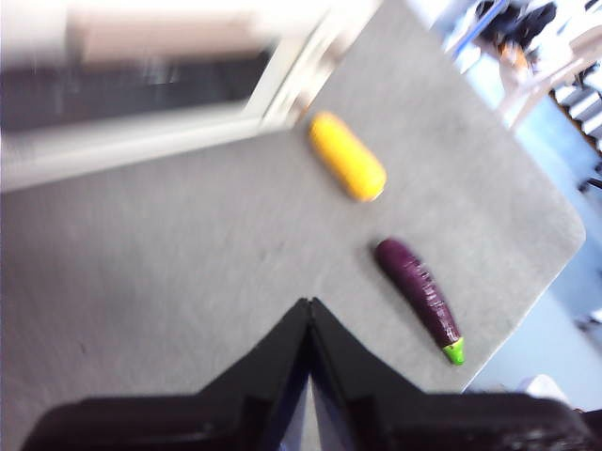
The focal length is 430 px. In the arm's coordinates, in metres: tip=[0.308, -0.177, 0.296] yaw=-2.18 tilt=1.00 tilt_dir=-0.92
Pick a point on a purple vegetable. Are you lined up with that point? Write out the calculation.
Purple vegetable: at (420, 292)
Spot straight below the gripper: (153, 441)
Offset right in the picture ≈ 0.272 m
Offset up in the picture ≈ 0.168 m
Picture right, in the arm's axes = (cos(yaw), sin(yaw)) = (cos(-2.18), sin(-2.18)) = (-0.572, -0.820)
Picture up, in the arm's axes = (-sin(yaw), cos(yaw)) = (0.820, -0.572)
Move = offset right * picture right + offset up * picture up = 0.272 * (-0.572, -0.820) + 0.168 * (0.820, -0.572) = (-0.018, -0.319) m
New position = tip + move = (0.308, -0.177) + (-0.018, -0.319) = (0.290, -0.496) m
Length of the move = sqrt((-0.018)^2 + (-0.319)^2) = 0.320 m
Lined up (within 0.02 m)? 0.320 >= 0.02, so no
